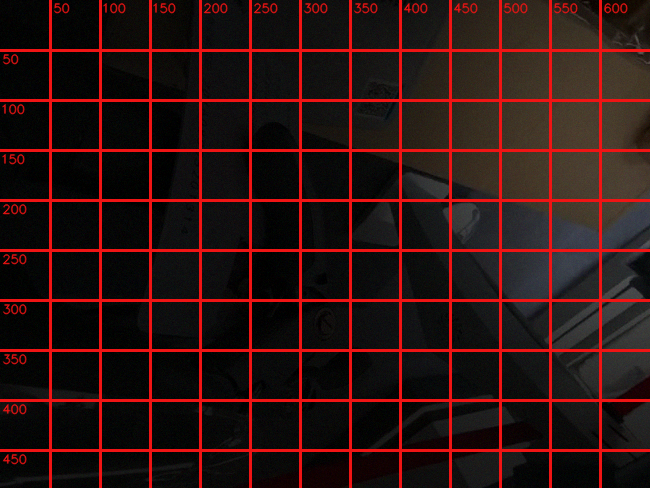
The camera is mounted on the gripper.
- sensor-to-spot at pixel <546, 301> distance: 316.7 centimeters
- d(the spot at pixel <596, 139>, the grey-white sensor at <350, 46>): 32.0 centimeters
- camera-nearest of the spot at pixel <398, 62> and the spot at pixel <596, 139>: the spot at pixel <398, 62>
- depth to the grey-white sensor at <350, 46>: 20.8 centimeters
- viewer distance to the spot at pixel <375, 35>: 21.0 centimeters
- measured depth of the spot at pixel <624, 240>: 287.8 centimeters
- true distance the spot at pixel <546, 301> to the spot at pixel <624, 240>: 61.0 centimeters
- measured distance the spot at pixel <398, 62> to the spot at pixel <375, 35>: 2.3 centimeters
